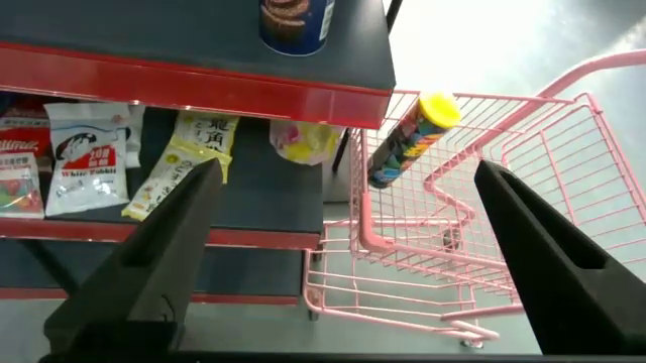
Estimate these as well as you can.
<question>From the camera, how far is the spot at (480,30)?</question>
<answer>It's 2.065 meters away.</answer>
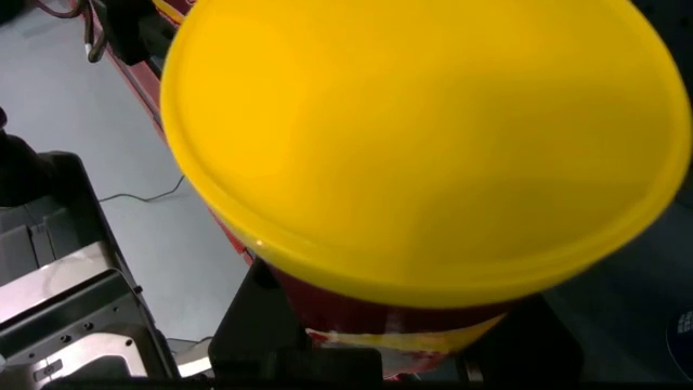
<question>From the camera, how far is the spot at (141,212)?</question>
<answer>It's 1.405 meters away.</answer>
